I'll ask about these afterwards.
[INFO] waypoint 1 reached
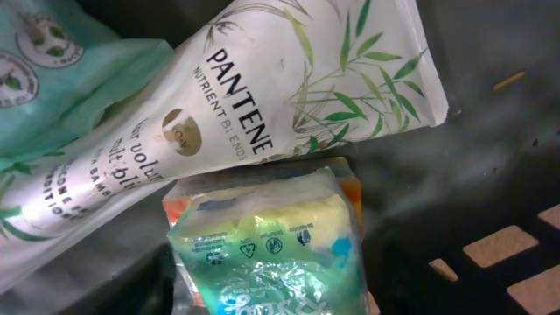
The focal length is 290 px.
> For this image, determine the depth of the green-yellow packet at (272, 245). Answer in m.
0.074 m.
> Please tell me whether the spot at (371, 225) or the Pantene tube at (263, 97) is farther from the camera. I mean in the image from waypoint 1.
The spot at (371, 225).
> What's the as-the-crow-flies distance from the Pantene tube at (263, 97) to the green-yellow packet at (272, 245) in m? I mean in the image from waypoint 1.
0.039 m.
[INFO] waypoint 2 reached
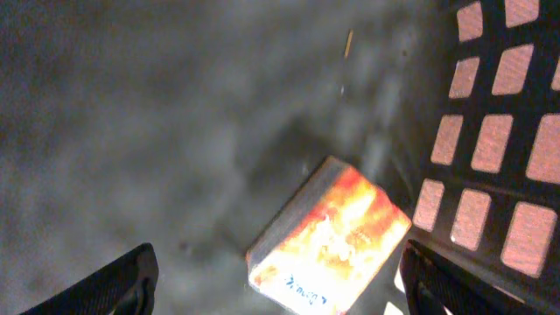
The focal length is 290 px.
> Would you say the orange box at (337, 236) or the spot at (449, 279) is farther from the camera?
The orange box at (337, 236).
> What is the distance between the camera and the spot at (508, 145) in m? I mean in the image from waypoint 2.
0.121 m.
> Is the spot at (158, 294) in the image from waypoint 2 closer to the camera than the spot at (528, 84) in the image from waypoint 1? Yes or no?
No.
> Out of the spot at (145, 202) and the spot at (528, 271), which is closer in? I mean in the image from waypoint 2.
The spot at (528, 271).
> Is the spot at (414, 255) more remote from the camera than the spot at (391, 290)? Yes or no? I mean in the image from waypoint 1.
Yes.
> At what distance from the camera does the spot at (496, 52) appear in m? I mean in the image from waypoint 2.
0.132 m.
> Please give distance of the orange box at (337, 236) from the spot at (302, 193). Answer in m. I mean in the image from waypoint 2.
0.029 m.
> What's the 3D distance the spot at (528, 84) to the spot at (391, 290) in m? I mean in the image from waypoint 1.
0.110 m.
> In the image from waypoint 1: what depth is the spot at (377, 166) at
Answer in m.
0.129 m.
